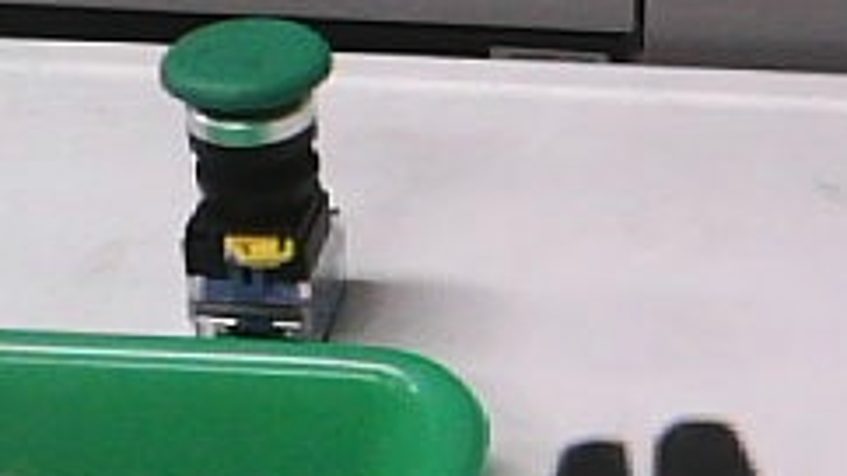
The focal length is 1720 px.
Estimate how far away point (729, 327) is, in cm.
43.4
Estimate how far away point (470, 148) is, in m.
0.51
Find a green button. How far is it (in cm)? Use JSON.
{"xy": [250, 64], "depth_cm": 38.7}
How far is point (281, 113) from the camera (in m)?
0.39
